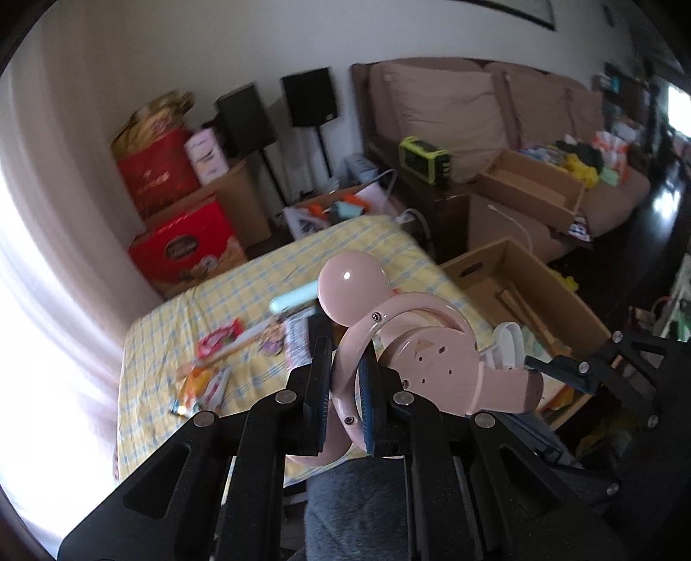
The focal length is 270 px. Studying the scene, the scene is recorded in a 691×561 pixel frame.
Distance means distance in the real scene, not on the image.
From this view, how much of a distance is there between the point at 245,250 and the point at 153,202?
0.363m

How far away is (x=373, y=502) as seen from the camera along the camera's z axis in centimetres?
17.6

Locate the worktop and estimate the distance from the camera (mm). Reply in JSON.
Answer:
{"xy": [181, 328], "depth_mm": 412}

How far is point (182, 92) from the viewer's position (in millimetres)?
720

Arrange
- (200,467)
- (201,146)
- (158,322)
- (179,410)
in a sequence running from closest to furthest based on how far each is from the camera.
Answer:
(200,467)
(179,410)
(158,322)
(201,146)

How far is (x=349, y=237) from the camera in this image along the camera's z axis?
0.488 m

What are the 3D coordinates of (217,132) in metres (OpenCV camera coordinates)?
(-0.441, -0.508, 0.754)

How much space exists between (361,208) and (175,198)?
0.594 metres

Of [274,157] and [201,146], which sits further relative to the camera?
[274,157]

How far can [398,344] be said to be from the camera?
0.377ft

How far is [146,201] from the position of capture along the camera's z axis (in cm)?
63.1

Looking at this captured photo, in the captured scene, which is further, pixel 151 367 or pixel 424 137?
pixel 424 137

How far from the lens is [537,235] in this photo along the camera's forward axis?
650 millimetres

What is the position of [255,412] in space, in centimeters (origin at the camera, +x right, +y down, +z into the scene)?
(-2.6, 4.0, 6.8)

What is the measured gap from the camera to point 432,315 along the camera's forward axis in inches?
4.95

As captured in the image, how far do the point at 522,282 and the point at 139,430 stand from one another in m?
0.816

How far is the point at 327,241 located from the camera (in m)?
0.494

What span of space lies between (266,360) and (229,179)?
0.596 m
